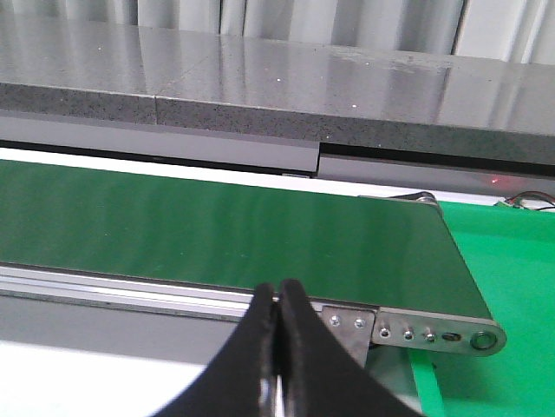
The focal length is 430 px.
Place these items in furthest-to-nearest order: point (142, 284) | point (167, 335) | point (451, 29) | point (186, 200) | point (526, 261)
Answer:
point (451, 29) → point (526, 261) → point (186, 200) → point (167, 335) → point (142, 284)

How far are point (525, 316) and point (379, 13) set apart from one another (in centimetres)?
87.4

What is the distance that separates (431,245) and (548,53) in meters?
0.999

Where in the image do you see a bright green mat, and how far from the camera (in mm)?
(512, 270), 435 mm

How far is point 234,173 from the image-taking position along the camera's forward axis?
0.599m

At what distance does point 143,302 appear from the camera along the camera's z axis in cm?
28.5

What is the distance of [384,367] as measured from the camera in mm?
314

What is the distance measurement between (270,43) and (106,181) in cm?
73.0

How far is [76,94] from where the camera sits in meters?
0.560

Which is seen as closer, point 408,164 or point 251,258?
point 251,258

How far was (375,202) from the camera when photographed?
1.299 ft

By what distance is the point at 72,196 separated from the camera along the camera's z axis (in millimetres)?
366

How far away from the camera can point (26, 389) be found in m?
0.284

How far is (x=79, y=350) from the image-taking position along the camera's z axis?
0.315m

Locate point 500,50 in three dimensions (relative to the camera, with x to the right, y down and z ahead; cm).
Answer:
(56.0, -36.5, 106.8)

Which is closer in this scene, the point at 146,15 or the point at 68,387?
the point at 68,387

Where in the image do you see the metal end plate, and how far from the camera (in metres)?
[407, 330], 0.272 metres

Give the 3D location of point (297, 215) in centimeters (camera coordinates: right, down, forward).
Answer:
(2.0, 1.4, 36.7)
